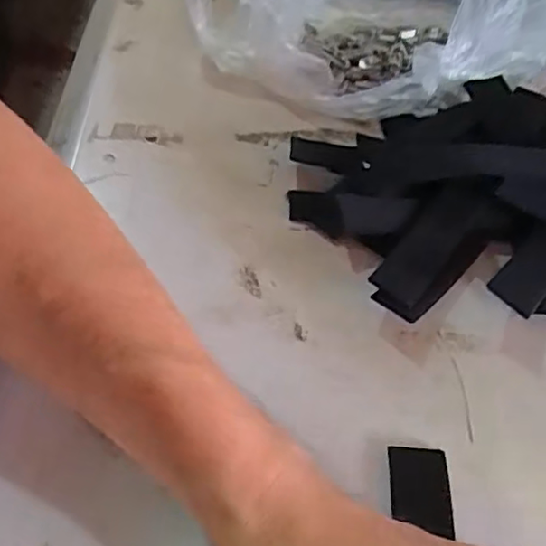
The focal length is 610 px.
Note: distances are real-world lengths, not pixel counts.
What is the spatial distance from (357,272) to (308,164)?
0.264 ft

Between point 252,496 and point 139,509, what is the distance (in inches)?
2.73

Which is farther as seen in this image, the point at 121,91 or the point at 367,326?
the point at 121,91

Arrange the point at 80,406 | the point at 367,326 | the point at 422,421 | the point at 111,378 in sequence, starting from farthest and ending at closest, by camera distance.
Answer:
the point at 367,326, the point at 422,421, the point at 80,406, the point at 111,378

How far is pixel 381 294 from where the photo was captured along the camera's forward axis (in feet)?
0.992

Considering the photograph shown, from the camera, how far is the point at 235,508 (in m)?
0.179

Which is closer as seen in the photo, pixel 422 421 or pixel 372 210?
pixel 422 421

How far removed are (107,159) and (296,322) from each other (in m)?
0.156

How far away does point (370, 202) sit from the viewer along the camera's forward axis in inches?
13.56

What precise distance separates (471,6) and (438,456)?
0.684ft

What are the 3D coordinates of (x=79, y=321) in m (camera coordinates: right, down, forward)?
(-0.068, 0.017, 0.211)

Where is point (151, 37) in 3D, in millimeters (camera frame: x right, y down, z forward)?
(-92, -174, 481)

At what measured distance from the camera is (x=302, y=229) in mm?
345

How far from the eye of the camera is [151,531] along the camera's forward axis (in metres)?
0.222

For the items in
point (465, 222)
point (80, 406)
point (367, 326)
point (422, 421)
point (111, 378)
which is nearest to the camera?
point (111, 378)

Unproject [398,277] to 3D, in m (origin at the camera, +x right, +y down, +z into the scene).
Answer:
(0.060, 0.003, 0.307)

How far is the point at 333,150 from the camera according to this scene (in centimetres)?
38.2

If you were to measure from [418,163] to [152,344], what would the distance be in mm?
209

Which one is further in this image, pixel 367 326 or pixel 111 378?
pixel 367 326

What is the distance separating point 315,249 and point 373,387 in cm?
8.9

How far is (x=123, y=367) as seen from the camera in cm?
20.4

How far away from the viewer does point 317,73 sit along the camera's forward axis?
0.428m

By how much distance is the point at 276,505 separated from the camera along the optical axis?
18.0cm
